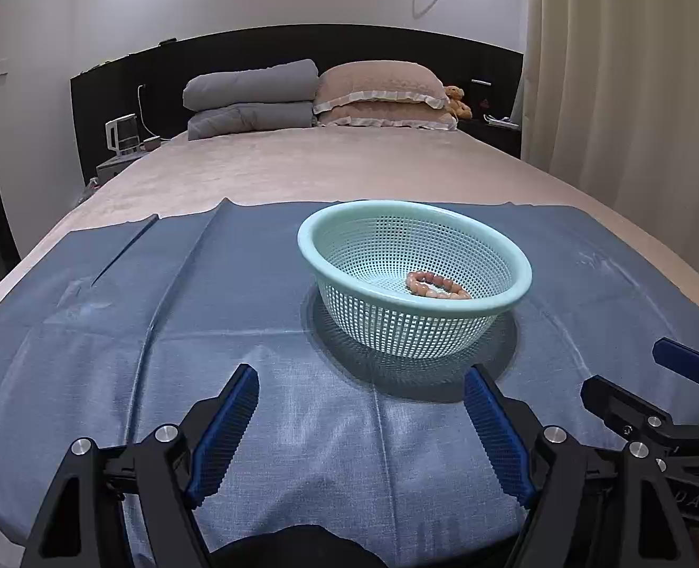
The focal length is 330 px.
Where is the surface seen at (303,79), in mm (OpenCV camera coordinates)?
(-212, -916, 1253)

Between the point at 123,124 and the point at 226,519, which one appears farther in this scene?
the point at 123,124

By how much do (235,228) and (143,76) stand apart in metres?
1.82

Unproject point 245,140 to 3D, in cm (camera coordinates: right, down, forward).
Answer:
(-40.0, -54.9, 112.2)

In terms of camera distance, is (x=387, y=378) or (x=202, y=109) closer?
(x=387, y=378)

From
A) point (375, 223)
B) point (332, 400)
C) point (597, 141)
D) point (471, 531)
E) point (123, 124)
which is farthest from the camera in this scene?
point (123, 124)

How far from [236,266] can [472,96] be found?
1944 mm

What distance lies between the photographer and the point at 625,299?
0.32 meters

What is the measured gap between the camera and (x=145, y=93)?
1.41 metres

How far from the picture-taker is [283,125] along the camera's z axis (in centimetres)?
131.2

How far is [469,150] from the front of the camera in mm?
1016

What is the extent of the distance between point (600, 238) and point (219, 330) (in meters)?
0.62

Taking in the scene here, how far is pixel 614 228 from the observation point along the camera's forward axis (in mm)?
539

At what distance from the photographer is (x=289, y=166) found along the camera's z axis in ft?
2.42

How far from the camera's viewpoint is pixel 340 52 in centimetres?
147.8

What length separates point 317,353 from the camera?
0.880ft

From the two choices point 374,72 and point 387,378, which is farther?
point 374,72

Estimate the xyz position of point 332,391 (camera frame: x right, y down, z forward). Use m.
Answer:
(-0.013, 0.082, 0.240)

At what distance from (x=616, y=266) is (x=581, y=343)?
0.22m

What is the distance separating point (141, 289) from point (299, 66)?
138.1 centimetres

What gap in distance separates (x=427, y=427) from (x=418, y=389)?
0.03 m

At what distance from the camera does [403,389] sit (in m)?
0.24

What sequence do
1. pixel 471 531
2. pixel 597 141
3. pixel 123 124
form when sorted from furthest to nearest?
pixel 123 124 > pixel 597 141 > pixel 471 531
